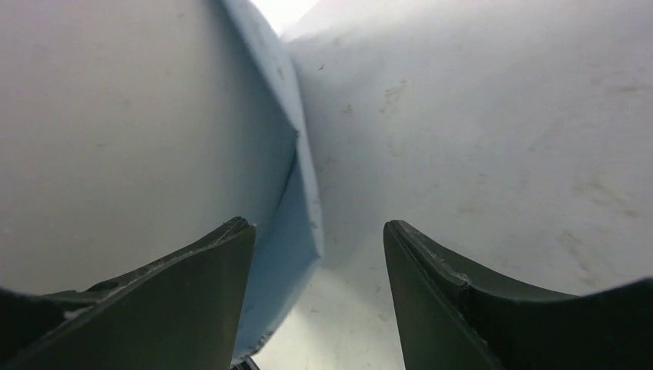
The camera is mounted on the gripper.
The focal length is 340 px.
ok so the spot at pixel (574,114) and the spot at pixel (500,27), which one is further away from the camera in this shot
the spot at pixel (500,27)

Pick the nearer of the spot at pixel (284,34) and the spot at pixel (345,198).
the spot at pixel (345,198)

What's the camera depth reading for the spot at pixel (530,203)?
191 mm

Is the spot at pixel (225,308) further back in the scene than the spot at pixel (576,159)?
no

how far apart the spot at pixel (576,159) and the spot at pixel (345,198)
209 mm

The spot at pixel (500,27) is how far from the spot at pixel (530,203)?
119 mm

